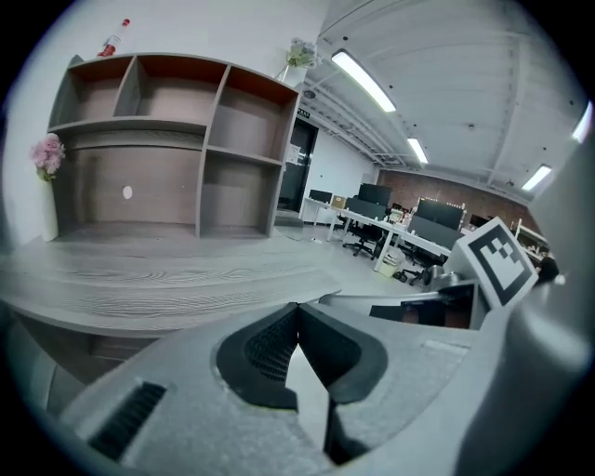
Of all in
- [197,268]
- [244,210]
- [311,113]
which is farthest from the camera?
[311,113]

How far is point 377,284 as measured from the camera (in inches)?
68.23

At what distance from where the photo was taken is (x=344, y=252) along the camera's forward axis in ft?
8.56

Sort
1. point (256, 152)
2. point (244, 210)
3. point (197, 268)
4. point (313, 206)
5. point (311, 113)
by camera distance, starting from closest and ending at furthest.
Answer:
point (197, 268) → point (256, 152) → point (244, 210) → point (311, 113) → point (313, 206)

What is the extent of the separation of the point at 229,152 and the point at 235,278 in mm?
352

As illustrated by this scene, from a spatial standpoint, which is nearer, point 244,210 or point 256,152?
point 256,152

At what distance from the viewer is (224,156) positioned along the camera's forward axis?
1.341 ft

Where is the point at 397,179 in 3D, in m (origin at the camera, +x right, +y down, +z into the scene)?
(3.547, -1.953, 4.238)

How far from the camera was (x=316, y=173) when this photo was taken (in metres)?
3.59

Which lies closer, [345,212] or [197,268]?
[197,268]

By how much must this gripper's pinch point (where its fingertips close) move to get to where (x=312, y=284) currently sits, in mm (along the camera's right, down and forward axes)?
(25, 65, 203)

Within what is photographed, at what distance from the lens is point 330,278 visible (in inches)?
13.99

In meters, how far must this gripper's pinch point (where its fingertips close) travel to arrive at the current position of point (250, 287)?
0.19

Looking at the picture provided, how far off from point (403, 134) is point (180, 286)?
3.79m

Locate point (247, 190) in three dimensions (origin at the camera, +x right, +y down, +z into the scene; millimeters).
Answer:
(-208, -181, 541)

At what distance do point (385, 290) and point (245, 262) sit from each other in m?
1.95

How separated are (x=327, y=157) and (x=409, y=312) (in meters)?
4.18

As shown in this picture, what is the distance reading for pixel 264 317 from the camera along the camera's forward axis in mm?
84

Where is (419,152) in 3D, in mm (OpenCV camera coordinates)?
(2694, -1832, 2263)

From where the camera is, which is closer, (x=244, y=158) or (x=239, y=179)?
(x=244, y=158)

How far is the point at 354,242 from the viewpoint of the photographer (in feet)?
10.93

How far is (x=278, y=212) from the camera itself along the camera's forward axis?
3505 mm

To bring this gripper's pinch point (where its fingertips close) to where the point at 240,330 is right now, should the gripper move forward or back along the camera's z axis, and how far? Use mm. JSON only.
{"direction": "back", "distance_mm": 42}

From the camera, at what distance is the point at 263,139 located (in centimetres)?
48.9

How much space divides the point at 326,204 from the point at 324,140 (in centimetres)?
192.2

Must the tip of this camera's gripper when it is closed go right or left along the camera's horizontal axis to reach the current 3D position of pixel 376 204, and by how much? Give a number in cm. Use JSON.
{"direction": "right", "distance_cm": 131.2}

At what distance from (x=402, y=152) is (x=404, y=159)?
0.51 meters
